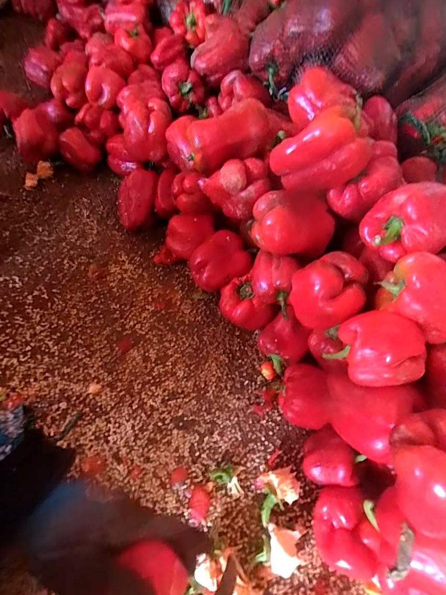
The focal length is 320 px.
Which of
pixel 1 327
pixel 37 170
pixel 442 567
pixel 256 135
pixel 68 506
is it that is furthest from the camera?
pixel 37 170

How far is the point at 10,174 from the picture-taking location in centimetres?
76.1

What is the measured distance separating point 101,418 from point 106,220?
42.4cm

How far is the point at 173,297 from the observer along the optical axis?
2.029 feet

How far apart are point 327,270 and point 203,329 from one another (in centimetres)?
26.6

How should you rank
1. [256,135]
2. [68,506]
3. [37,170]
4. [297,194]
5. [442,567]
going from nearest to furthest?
[68,506] < [442,567] < [297,194] < [256,135] < [37,170]

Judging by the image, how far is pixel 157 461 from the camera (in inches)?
18.80

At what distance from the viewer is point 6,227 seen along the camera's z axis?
0.691 meters

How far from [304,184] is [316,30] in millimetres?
333

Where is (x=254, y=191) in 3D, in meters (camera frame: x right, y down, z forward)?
(0.049, -0.166, 0.501)

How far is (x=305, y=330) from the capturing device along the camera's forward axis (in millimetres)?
485

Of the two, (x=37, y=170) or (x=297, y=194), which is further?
(x=37, y=170)

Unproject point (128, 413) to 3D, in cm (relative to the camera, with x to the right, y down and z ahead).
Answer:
(-15.0, 18.4, 50.9)

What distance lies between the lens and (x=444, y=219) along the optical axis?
0.399 meters

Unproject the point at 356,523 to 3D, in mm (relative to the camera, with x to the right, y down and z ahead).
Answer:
(167, 282, 402)

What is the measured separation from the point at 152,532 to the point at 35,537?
0.091 meters

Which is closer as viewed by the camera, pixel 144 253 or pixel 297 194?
pixel 297 194

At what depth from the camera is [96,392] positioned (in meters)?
0.519

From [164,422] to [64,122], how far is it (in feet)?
2.359

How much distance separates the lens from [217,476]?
1.531 feet

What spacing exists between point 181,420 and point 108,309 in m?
0.243

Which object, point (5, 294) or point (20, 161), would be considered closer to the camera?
point (5, 294)

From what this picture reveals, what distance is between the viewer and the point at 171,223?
2.028 ft
